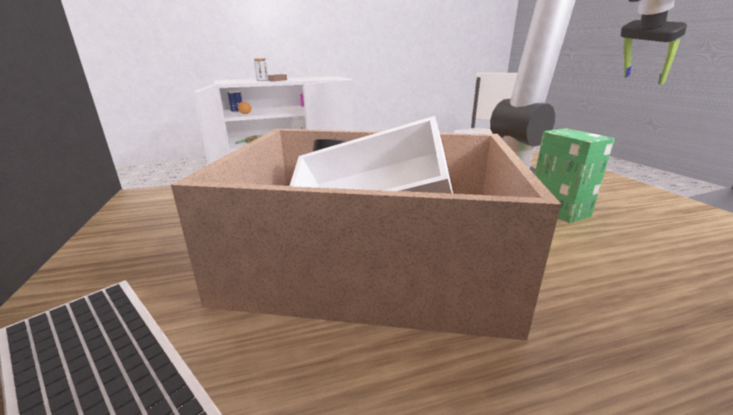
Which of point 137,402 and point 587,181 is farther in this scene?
point 587,181

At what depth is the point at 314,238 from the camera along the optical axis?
37.5 cm

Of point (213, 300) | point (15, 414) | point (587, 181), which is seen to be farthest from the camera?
point (587, 181)

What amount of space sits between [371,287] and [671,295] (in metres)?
0.411

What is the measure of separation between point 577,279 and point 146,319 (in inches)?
22.52

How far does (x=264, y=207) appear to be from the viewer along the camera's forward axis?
0.369 metres

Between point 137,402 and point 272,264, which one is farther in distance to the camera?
point 272,264

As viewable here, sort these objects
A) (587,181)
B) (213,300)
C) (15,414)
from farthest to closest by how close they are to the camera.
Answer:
(587,181) > (213,300) > (15,414)

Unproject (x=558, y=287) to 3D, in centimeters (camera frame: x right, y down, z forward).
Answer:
(26.8, 11.1, 47.7)

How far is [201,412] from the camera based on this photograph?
0.300 m

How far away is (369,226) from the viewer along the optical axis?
1.178ft

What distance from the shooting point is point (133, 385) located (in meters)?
0.322

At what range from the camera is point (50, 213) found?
568 mm

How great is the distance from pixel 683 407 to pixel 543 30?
67.7 centimetres

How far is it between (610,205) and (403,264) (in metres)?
0.600

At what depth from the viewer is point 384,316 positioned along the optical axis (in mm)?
407

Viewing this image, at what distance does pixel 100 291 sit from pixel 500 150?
0.584 m

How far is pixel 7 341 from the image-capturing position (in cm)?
37.5

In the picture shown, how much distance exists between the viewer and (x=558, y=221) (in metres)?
0.660

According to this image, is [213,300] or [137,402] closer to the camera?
[137,402]

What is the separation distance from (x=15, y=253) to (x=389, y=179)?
0.537 metres

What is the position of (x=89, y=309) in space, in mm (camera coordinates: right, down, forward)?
(-338, 124, 418)

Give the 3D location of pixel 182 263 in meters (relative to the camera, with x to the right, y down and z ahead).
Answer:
(-0.289, 0.088, 0.539)
